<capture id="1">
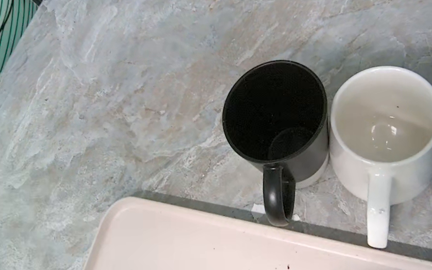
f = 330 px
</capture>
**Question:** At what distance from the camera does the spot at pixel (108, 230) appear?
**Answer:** 40.3 centimetres.

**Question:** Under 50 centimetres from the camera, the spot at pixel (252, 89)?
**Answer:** Yes.

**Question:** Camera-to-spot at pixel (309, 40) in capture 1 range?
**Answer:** 40.0 centimetres.

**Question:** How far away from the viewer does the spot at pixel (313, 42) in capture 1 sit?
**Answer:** 39.7 centimetres.

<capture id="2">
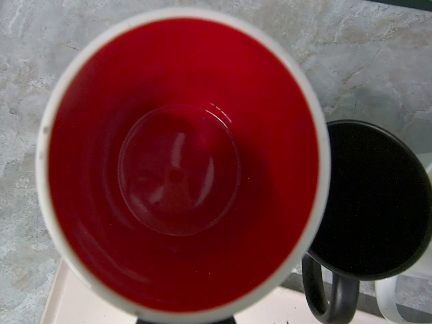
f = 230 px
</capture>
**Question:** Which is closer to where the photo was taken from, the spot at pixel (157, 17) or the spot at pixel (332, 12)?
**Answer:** The spot at pixel (157, 17).

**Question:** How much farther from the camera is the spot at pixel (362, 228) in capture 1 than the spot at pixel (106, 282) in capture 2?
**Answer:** 23.4 centimetres.

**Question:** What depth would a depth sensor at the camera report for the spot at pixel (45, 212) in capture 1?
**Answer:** 46.2 centimetres.

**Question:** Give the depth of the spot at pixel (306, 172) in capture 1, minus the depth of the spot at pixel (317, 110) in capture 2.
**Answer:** 21.3 centimetres.

